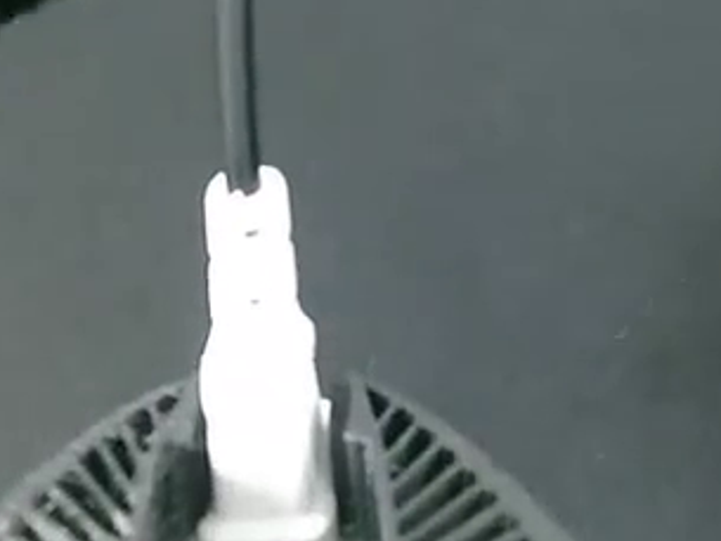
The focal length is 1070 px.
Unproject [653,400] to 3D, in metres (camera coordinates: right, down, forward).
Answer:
(0.073, 0.032, 0.271)

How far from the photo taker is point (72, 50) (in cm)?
40.6

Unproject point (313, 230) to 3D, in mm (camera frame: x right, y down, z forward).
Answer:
(-15, -12, 328)

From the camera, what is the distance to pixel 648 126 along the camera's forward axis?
1.010ft

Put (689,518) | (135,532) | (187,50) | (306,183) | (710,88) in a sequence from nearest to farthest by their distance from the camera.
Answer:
(135,532) → (689,518) → (710,88) → (306,183) → (187,50)

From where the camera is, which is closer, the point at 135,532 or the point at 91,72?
the point at 135,532

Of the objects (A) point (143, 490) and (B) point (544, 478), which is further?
(B) point (544, 478)

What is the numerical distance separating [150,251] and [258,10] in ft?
0.327

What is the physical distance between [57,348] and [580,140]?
0.174 m

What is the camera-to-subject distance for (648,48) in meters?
0.321

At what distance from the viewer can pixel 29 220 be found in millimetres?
370

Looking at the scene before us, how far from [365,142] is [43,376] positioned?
0.411ft

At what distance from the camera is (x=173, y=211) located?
1.149ft

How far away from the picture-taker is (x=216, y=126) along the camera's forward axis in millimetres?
362

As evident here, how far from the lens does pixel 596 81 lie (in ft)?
1.054

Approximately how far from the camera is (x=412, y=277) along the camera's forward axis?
30.9cm

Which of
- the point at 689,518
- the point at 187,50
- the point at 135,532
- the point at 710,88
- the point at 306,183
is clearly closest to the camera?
the point at 135,532

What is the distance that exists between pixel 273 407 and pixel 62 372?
0.752 feet

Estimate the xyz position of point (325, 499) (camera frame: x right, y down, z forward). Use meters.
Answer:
(-0.004, 0.027, 0.125)

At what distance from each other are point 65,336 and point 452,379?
130 millimetres

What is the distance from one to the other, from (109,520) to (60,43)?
13.41 inches

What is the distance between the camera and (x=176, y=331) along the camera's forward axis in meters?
0.327

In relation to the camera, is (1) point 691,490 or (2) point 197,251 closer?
(1) point 691,490
